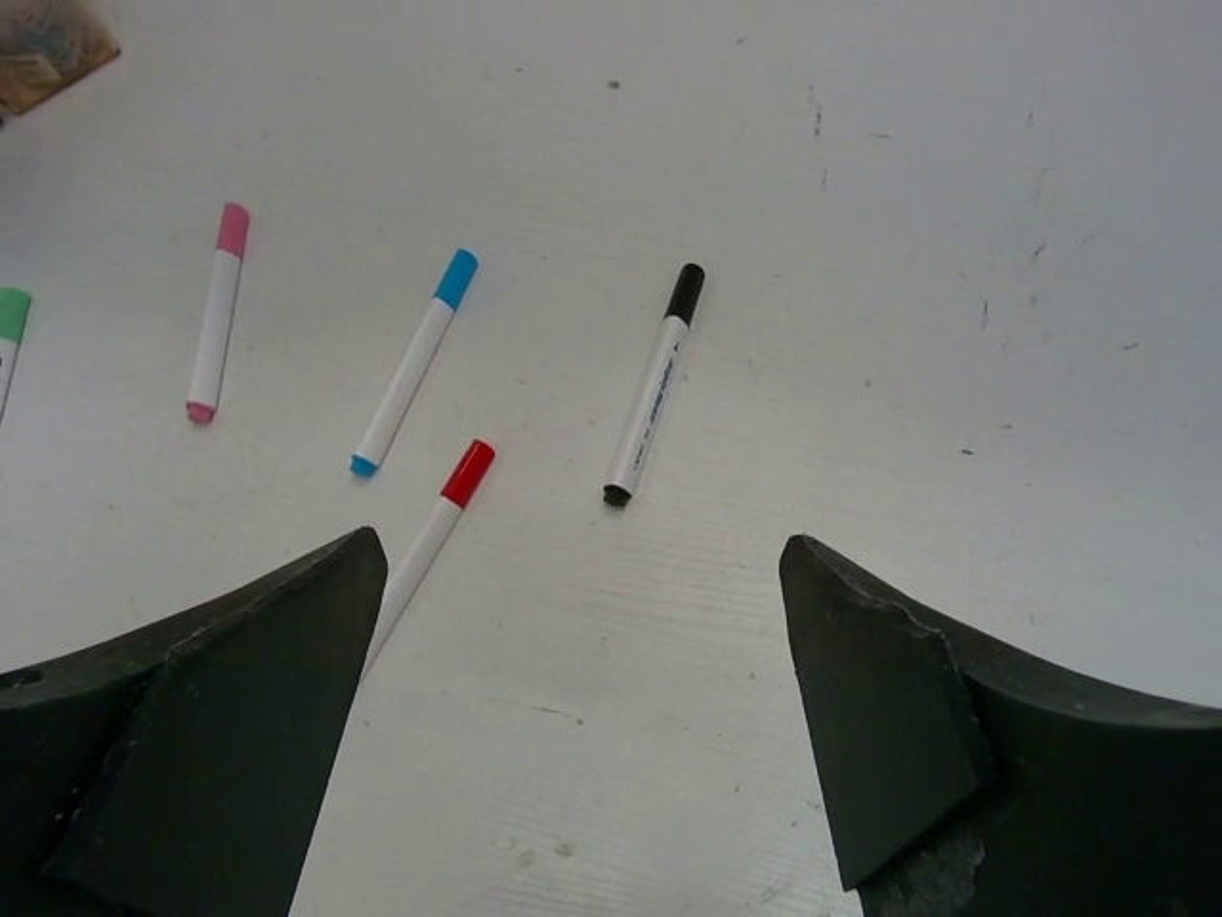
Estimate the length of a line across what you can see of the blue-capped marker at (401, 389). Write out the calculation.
Real size: about 12.3 cm
Endpoints: (359, 474), (471, 252)
Size in pixels = sqrt((471 - 359)^2 + (474 - 252)^2) = 249 px
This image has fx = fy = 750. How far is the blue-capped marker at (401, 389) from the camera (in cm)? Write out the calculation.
Depth = focal length * real size / size in pixels = 750 * 12.3 / 249 = 37.0 cm
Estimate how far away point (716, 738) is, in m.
0.298
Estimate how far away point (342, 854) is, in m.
0.298
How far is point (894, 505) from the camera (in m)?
0.320
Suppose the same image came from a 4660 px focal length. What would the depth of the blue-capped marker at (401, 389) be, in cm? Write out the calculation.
Depth = focal length * real size / size in pixels = 4660 * 12.3 / 249 = 230.2 cm
